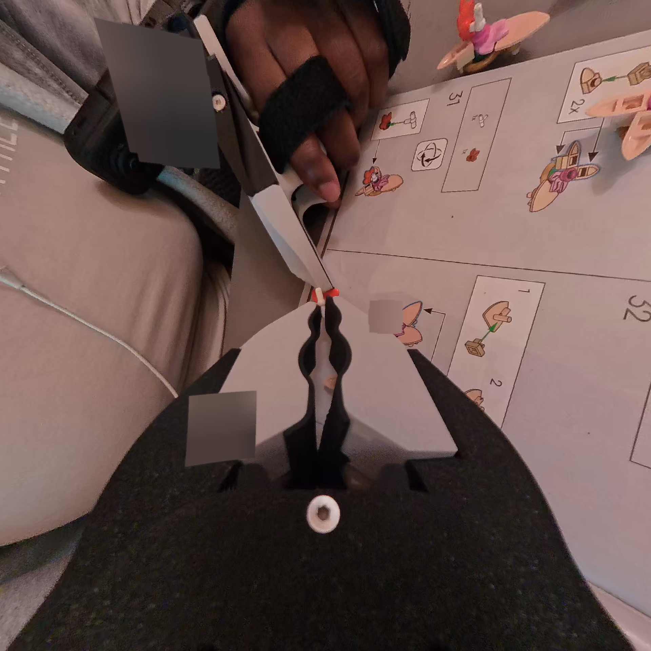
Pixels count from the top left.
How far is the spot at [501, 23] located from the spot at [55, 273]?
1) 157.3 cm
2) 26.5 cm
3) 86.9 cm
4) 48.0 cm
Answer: 2
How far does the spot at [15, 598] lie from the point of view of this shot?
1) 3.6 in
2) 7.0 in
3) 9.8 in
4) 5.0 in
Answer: 2
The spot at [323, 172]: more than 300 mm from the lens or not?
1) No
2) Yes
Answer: 1
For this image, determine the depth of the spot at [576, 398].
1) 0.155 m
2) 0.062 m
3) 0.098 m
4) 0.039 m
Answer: 3
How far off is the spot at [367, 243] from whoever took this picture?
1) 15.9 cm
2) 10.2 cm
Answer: 1
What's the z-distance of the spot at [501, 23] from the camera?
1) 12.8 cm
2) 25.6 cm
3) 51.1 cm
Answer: 1
